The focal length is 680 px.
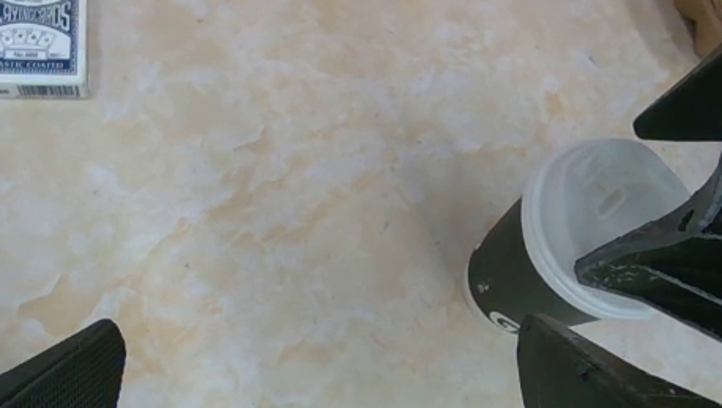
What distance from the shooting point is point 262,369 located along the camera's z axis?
36.3cm

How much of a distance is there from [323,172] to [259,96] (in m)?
0.063

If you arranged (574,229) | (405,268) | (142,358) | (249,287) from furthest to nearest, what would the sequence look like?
1. (405,268)
2. (249,287)
3. (142,358)
4. (574,229)

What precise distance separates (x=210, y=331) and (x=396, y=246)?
0.405 ft

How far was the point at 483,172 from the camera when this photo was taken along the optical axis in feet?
1.490

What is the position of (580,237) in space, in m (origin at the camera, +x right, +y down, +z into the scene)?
(0.098, 0.015, 0.311)

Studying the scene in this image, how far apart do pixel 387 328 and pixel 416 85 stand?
0.170 metres

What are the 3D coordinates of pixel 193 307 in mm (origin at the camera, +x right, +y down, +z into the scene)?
(-92, 57, 365)

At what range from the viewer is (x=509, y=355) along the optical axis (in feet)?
1.337

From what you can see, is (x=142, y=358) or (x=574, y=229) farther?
(x=142, y=358)

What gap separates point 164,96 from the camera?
0.410 m

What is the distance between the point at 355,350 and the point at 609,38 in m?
0.321

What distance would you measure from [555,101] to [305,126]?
187 millimetres

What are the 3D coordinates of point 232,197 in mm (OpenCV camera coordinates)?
(-76, -3, 397)

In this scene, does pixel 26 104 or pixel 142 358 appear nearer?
pixel 142 358

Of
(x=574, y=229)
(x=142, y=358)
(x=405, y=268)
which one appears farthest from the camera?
(x=405, y=268)

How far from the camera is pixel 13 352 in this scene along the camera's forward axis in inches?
12.97

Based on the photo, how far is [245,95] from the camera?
42.6 centimetres

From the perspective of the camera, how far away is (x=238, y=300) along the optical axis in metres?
0.374

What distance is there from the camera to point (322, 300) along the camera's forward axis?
38.8 cm

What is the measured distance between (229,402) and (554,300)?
173 mm

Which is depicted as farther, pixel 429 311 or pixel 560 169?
pixel 429 311

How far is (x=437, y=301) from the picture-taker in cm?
40.8
